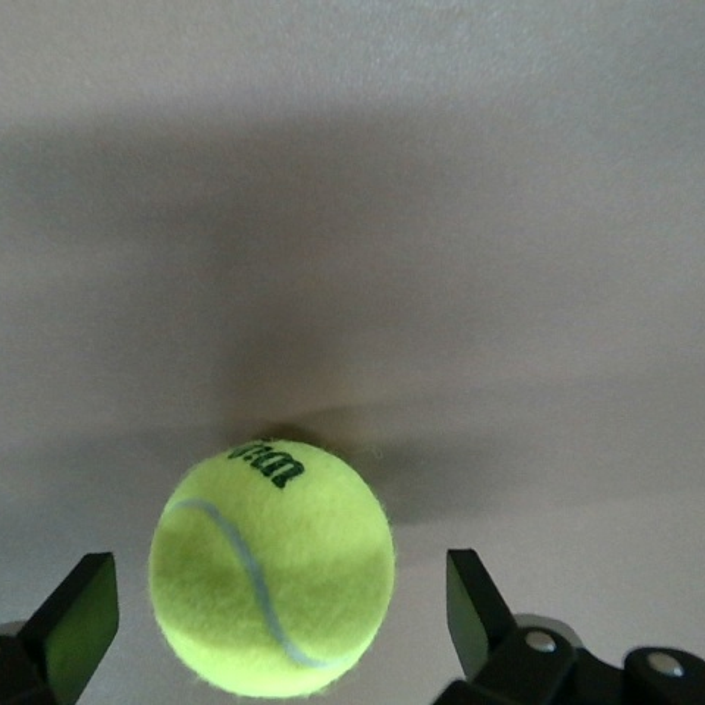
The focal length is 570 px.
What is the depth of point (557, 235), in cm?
14.4
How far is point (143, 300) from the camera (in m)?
0.155
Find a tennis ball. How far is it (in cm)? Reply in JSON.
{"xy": [272, 557], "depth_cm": 12.5}
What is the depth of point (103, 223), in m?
0.147
